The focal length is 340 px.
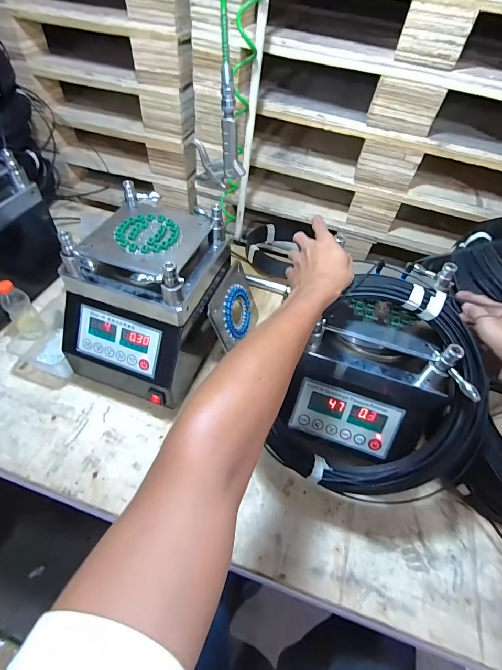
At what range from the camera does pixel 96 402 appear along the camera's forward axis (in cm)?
66.7

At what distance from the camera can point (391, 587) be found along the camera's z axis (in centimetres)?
51.0

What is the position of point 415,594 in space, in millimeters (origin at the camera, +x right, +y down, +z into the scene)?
(246, 387, 506)

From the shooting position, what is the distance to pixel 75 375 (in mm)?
677

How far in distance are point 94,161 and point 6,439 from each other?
91.3 cm

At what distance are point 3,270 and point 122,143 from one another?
1.798ft

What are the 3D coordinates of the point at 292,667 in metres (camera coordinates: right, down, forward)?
(0.093, 0.749, 0.764)

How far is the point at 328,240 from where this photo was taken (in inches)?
18.12

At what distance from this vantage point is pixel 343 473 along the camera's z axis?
0.490 meters

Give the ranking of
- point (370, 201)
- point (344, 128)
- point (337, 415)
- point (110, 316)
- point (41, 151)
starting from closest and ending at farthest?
point (337, 415) < point (110, 316) < point (344, 128) < point (370, 201) < point (41, 151)

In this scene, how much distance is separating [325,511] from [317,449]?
0.115 m

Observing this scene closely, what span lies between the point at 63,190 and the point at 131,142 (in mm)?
330

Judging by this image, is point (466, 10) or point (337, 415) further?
point (466, 10)

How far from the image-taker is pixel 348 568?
0.522 meters

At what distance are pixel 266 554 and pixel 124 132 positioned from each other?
114.4 centimetres

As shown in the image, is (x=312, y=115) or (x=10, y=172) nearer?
(x=10, y=172)

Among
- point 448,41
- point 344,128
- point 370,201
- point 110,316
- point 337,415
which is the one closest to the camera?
point 337,415

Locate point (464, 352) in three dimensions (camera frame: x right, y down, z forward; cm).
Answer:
(26.2, 2.2, 41.5)

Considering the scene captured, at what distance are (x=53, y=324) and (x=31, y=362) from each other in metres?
0.105

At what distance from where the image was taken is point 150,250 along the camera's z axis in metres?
0.543

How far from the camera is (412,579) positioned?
1.702 feet

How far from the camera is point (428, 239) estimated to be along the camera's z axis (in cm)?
92.7

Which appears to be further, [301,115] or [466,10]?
[301,115]
